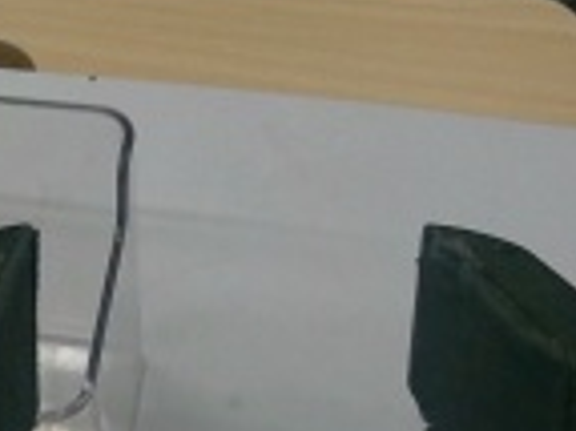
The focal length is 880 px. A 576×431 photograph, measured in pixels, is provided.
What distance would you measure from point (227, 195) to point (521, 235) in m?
0.096

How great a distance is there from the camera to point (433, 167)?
31.3 cm

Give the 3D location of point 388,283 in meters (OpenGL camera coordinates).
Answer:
(0.030, -0.022, -0.282)

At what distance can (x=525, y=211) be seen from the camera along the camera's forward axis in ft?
1.006

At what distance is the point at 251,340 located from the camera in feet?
0.869

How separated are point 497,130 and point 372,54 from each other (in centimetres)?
7.7

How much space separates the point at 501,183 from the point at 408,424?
0.322 feet

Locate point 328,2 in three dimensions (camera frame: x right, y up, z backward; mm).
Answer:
(16, 94, -398)

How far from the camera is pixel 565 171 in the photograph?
12.58 inches

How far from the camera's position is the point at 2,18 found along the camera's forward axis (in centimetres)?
37.3

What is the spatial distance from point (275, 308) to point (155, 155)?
0.236ft

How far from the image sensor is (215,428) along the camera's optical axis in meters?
0.247

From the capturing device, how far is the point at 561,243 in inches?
11.81

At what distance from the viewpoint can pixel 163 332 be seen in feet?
0.862

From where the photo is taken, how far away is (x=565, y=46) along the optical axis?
0.393m

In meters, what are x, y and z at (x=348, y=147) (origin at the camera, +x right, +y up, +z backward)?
(0.020, 0.024, -0.315)
